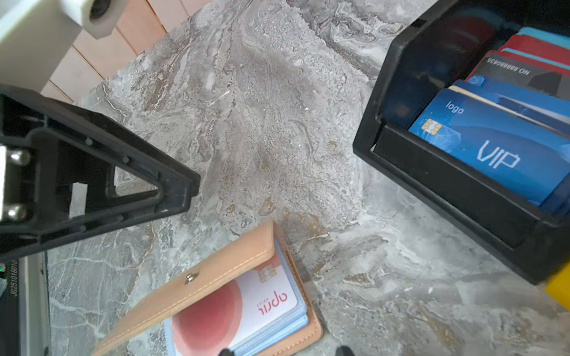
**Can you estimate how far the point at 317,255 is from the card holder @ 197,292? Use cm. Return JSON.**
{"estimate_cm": 8.7}

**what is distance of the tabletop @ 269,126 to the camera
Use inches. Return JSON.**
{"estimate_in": 11.1}

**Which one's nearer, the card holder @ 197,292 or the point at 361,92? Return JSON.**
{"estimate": "card holder @ 197,292"}

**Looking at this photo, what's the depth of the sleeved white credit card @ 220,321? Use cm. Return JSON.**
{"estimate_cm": 17.6}

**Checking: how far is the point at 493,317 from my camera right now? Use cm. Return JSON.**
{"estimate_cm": 14.7}

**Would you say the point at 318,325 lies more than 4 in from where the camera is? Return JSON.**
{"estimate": true}

